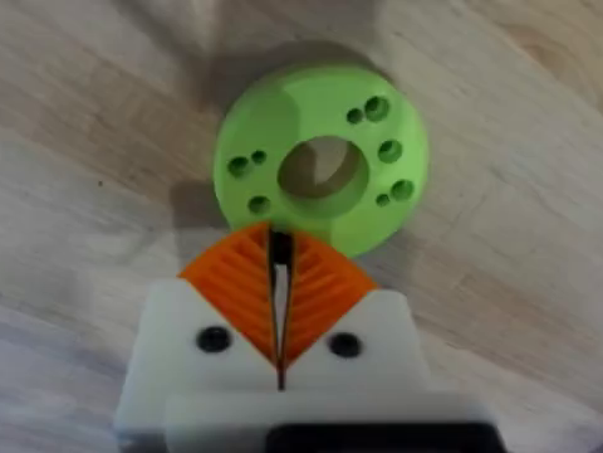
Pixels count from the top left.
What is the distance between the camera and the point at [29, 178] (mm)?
Approximately 189 mm
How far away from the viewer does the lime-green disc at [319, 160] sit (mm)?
Approximately 201 mm
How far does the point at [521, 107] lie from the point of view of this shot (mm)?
Approximately 206 mm
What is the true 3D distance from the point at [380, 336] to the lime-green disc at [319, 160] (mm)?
Approximately 87 mm
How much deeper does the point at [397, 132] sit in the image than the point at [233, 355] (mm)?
Approximately 50 mm
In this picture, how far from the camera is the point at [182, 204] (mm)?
Approximately 205 mm
